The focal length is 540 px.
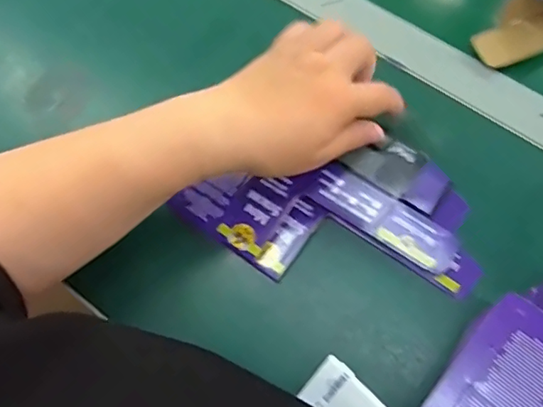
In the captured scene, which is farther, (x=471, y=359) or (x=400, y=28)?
(x=400, y=28)

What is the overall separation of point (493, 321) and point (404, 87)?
204mm

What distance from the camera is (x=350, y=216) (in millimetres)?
395

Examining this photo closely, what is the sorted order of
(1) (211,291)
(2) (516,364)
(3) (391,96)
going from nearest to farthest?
(2) (516,364), (3) (391,96), (1) (211,291)

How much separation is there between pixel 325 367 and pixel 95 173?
183 millimetres

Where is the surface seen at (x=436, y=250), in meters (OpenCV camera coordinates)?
(0.118, 0.034, 0.381)

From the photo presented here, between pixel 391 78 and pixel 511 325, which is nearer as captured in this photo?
pixel 511 325

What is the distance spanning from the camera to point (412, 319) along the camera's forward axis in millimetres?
375

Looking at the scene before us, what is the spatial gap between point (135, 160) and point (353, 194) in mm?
154

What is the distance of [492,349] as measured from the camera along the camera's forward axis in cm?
31.0

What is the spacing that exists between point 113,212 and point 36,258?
0.057 metres

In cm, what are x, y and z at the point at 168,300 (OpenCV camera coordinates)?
(-7.7, 7.3, 42.1)

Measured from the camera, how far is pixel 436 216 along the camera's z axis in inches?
15.10

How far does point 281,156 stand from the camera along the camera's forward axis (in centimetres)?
34.9

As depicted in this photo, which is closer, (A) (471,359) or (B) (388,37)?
(A) (471,359)

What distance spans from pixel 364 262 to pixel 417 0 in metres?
0.683

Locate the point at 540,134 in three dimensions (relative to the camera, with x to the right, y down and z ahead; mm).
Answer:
(209, -53, 401)

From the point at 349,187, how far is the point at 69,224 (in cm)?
18.9

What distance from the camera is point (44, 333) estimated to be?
0.797ft

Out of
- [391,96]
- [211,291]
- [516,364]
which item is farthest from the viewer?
[211,291]

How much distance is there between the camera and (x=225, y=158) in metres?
0.343

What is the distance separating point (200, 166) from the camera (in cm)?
34.6

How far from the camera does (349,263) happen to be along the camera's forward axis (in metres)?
0.400
